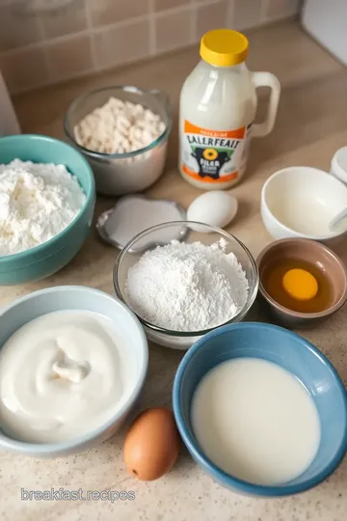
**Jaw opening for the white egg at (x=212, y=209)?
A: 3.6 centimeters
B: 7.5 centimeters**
A

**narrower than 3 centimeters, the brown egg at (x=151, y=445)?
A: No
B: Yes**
A

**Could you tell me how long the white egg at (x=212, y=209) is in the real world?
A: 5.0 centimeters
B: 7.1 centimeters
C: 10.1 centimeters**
A

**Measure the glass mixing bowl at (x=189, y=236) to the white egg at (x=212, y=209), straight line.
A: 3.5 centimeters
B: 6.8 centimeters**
A

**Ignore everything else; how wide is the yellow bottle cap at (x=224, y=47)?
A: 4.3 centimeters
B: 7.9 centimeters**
A

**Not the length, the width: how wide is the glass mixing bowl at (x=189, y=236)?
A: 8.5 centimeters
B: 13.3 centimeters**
B

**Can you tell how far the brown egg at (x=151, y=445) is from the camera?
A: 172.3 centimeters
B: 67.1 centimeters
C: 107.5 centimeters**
B

